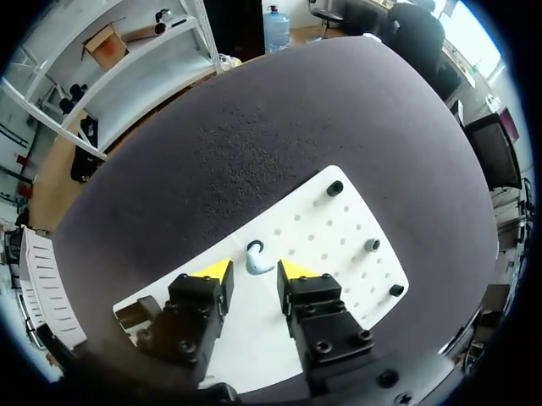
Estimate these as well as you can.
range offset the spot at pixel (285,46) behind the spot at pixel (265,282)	39.7 inches
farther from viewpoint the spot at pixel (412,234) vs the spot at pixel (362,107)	The spot at pixel (362,107)
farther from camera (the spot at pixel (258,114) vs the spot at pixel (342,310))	The spot at pixel (258,114)
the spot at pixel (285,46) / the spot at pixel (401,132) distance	61.9 inches
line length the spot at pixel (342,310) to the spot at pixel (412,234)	5.8 inches
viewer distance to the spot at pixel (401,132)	6.5 inches
